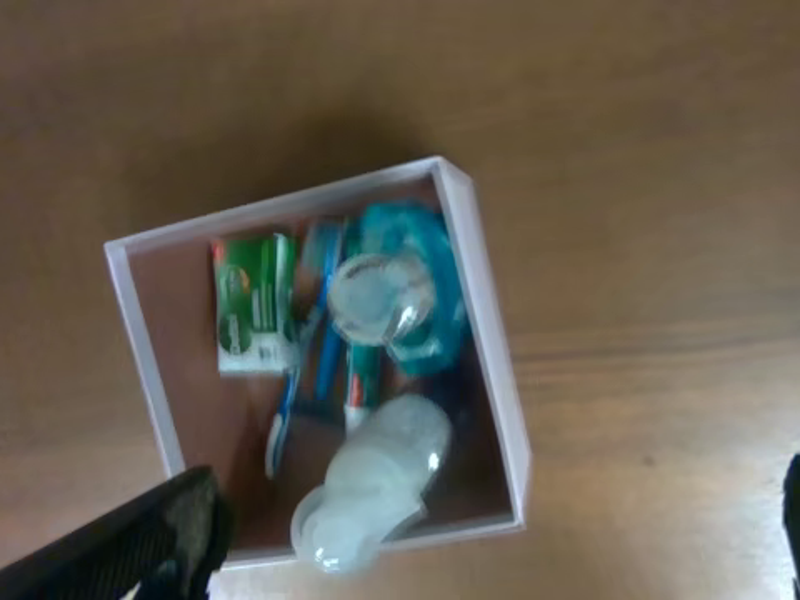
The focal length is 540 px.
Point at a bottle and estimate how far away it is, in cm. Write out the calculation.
Pixel: (365, 505)
Edges: (320, 567), (435, 407)
Size in pixels = √((435 − 320)² + (567 − 407)²) = 197 px
Physical size ≈ 9.1 cm
Distance from the camera = focal length × physical size ÷ size in pixels = 540 × 9.1 ÷ 197 = 24.9 cm
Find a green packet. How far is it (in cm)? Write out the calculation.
Pixel: (250, 260)
Edges: (253, 239), (256, 372)
Size in pixels = √((256 − 253)² + (372 − 239)²) = 133 px
Physical size ≈ 8.5 cm
Distance from the camera = focal length × physical size ÷ size in pixels = 540 × 8.5 ÷ 133 = 34.5 cm
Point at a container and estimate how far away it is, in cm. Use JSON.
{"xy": [210, 409], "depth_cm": 35.9}
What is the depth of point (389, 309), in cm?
18.7
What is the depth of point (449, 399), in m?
0.36
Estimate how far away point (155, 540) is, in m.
0.08
